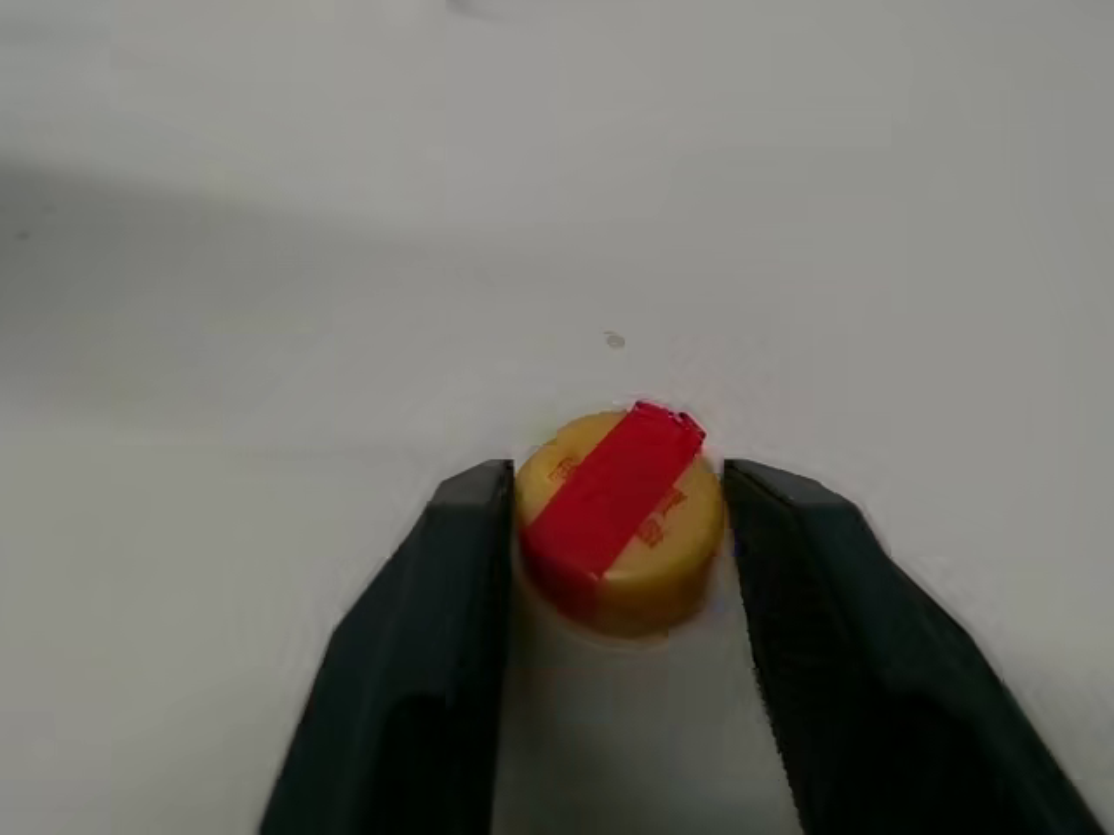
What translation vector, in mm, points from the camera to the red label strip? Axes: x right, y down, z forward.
12, 8, 92
